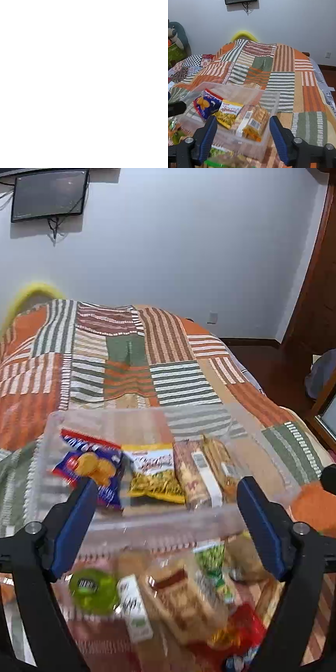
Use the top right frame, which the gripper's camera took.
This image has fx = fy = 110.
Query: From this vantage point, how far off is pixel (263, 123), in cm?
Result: roughly 26 centimeters
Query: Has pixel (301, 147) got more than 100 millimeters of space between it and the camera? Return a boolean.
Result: false
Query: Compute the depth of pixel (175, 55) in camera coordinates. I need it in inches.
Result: roughly 53 inches
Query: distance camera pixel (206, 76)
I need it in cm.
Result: roughly 54 centimeters
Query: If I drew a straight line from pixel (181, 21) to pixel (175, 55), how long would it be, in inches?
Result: roughly 22 inches
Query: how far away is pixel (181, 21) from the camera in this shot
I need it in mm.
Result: roughly 1342 millimeters
